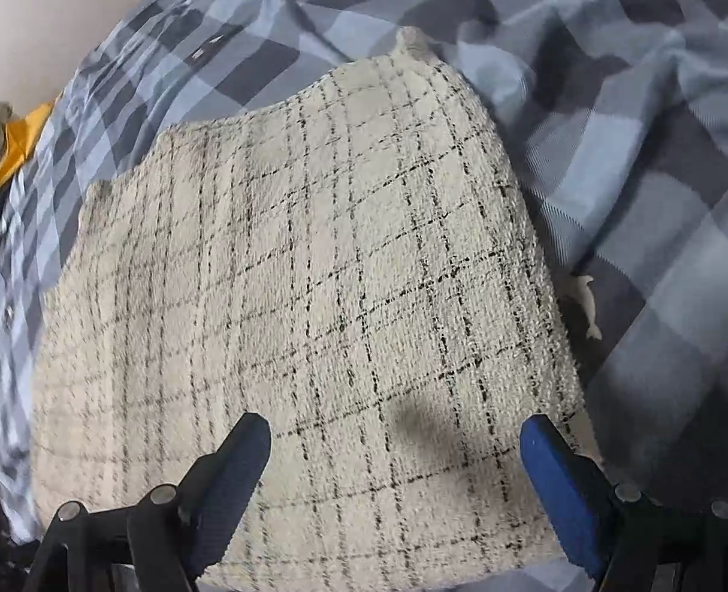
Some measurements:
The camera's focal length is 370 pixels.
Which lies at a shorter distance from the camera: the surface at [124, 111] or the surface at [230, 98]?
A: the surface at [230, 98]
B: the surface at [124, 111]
A: the surface at [230, 98]
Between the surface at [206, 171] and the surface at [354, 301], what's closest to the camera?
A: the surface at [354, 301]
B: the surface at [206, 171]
A: the surface at [354, 301]
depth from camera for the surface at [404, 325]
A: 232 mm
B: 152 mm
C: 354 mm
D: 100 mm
B: 152 mm
